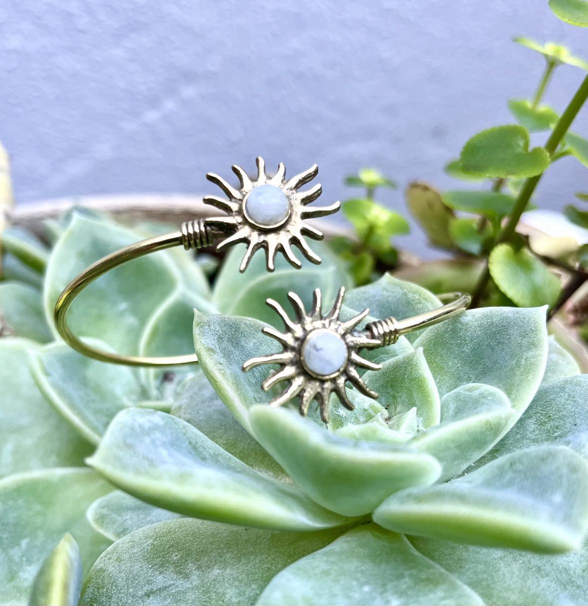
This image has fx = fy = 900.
**What's the depth of the brass bangle in this frame? Round it.**
about 14 centimeters

**What's the depth of the gold metal band seen at (189, 238) in this frame? Round it.**
about 14 centimeters

**What's the depth of the sun charm seen at (317, 354) in this frame? Round it.**
about 13 centimeters

**What's the depth of the green succulent leaf seen at (198, 475) in this frame? Round it.**
about 11 centimeters

**What's the depth of the round white stone seen at (266, 206) in this frame? Round it.**
about 14 centimeters

**How wide should I open the fingers to get around the sun charm seen at (317, 354)? Round it.**
about 2 centimeters

**Next: overall length of the gold metal band seen at (189, 238). Round it.**
about 6 centimeters

